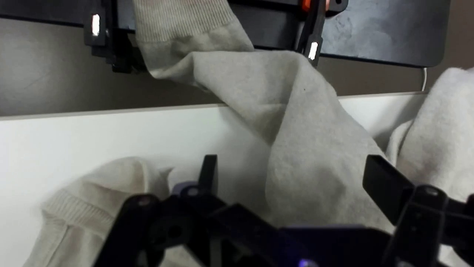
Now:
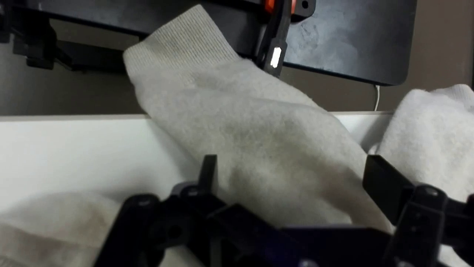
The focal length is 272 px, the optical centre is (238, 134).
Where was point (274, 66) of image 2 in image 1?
[312, 58]
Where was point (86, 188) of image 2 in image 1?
[171, 161]
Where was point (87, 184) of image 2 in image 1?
[172, 157]
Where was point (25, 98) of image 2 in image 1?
[89, 99]
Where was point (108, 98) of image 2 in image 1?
[158, 95]
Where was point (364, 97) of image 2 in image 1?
[409, 80]
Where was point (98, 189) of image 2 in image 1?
[180, 161]
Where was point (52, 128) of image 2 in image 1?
[148, 116]
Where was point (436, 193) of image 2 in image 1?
on the gripper
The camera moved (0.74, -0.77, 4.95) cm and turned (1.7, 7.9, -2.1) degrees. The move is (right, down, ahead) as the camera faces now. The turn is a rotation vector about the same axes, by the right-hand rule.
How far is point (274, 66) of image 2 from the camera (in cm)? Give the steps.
Match in image 1: (312, 58)
Lens distortion: small
Corrected for the turn = (312, 58) rotated by (-1.7, -7.9, 2.1) degrees = (275, 71)
Parallax in y = 71 - 66 = 5 px, too small to triangulate
Estimated depth ≈ 23.2 cm
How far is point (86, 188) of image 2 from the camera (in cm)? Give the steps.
Match in image 1: (171, 161)
Lens distortion: small
Corrected for the turn = (171, 161) rotated by (-1.7, -7.9, 2.1) degrees = (128, 167)
Parallax in x = 128 - 86 = 42 px
Pixels from centre = 128 - 238 = -110 px
Depth = (focal length × move right - pixels from centre × move ahead) / parallax = (272 × 0.74 - (-110) × 4.95) / 42 = (201.28 - (-544.5)) / 42 = 745.78 / 42 = 17.8 cm
